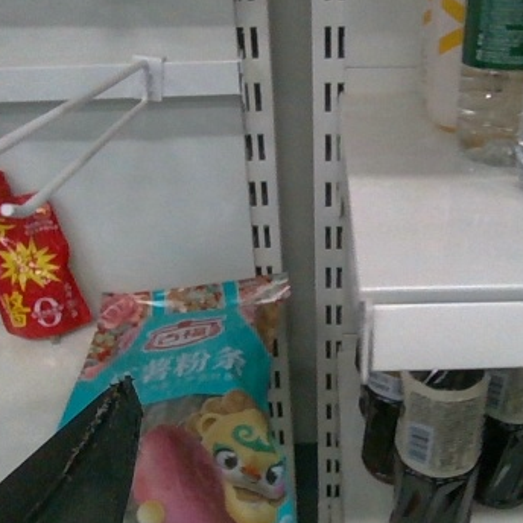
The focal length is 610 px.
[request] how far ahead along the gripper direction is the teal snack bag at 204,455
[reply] Approximately 0.237 m
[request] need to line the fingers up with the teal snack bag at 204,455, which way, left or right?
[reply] Left
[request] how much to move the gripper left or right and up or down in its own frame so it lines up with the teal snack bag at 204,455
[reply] Left: 0.098 m; down: 0.271 m
